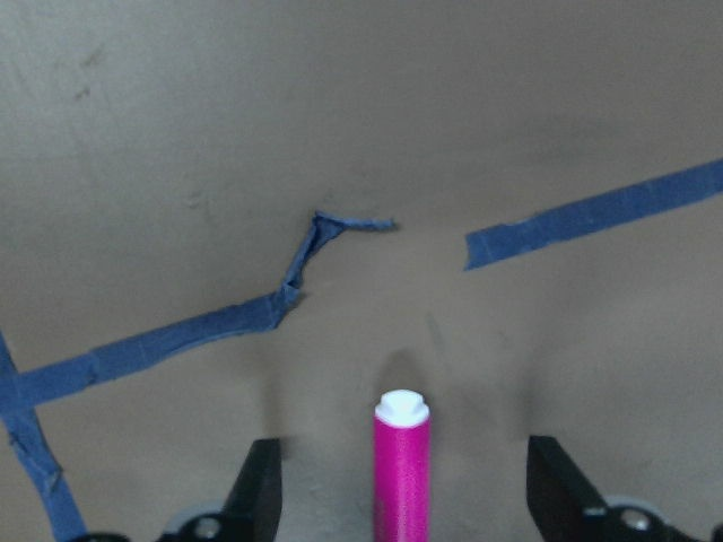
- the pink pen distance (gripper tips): 1.6 cm
